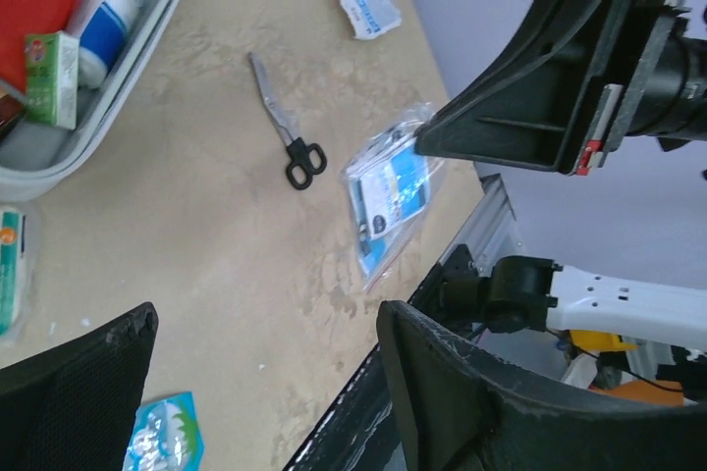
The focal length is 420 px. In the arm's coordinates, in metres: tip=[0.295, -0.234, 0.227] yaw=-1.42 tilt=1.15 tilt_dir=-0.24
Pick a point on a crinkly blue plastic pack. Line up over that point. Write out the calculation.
Crinkly blue plastic pack: pixel (167, 444)
Spot straight below the gripper: (97, 311)
Error right in the picture ≈ 0.055 m
Error up in the picture ≈ -0.099 m
Picture right, in the arm's axes = (cos(yaw), sin(yaw)) = (cos(-1.42), sin(-1.42)) = (0.150, -0.989)
Picture up, in the arm's axes = (-sin(yaw), cos(yaw)) = (0.989, 0.150)
Move = error right × picture right + error up × picture up = 0.055 × (0.150, -0.989) + (-0.099) × (0.989, 0.150) = (-0.090, -0.069) m
New position = tip + move = (0.295, -0.234) + (-0.090, -0.069) = (0.205, -0.303) m
Length of the move = √((-0.090)² + (-0.069)²) = 0.113 m
Lined up before the move (within 0.02 m)? 0.113 ≥ 0.02, so no
